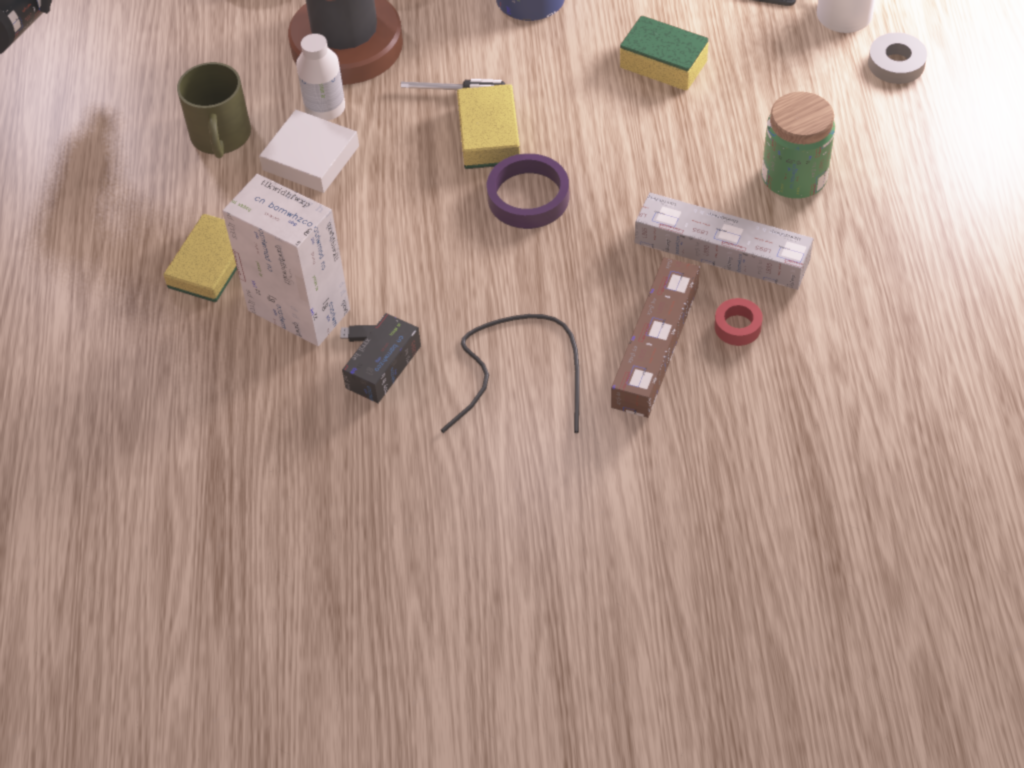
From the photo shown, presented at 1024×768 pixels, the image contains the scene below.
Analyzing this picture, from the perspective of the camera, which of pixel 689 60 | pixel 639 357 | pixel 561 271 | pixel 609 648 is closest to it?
pixel 609 648

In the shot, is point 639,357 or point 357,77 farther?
point 357,77

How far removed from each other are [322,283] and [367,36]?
1.392ft

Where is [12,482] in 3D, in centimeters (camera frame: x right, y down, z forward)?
(-52.7, 10.4, 189.0)

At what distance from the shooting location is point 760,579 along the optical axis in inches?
70.35

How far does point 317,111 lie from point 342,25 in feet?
0.357

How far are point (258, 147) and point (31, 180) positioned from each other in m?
0.273

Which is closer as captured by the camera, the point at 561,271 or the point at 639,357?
the point at 639,357

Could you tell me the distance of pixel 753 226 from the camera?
6.572 feet

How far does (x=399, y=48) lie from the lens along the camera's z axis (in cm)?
222.7

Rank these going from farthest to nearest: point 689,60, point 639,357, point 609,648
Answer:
point 689,60 > point 639,357 > point 609,648

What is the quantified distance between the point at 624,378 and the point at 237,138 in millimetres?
591

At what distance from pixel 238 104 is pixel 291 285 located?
0.317m

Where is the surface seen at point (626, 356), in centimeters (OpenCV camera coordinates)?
(12.2, -2.9, 190.6)

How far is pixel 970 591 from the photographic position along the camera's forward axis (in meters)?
1.770

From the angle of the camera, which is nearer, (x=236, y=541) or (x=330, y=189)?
(x=236, y=541)

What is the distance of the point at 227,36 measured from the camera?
7.450 feet

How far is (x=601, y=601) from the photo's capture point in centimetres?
178.0

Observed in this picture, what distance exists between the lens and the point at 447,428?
1.903 meters

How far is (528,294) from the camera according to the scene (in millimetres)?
2009

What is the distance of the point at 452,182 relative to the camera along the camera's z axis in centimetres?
211.1

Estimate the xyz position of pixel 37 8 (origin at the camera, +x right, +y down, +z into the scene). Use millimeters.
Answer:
(-556, -440, 2098)

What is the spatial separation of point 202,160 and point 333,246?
0.326 metres
